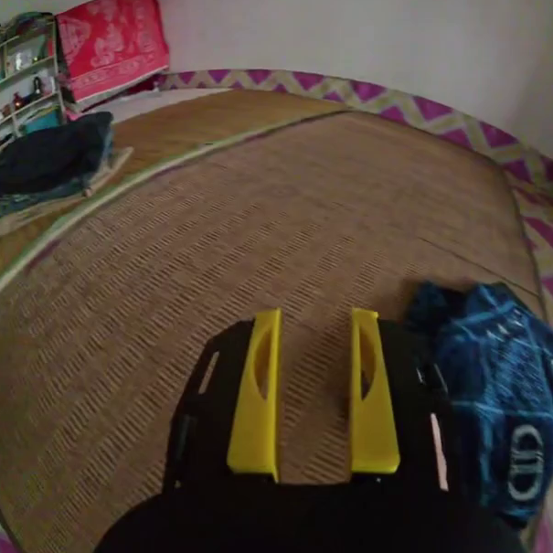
A straight line from the surface at (207, 309) to the surface at (131, 260) would be 20 centimetres long.
For the surface at (306, 84) versus the surface at (205, 234), the deeper object is the surface at (306, 84).
For the surface at (279, 210) versus the surface at (131, 260), the deeper object is the surface at (279, 210).
The depth at the surface at (207, 309) is 37 centimetres.
The vector from the surface at (306, 84) to the surface at (279, 210) has a length of 176 centimetres.
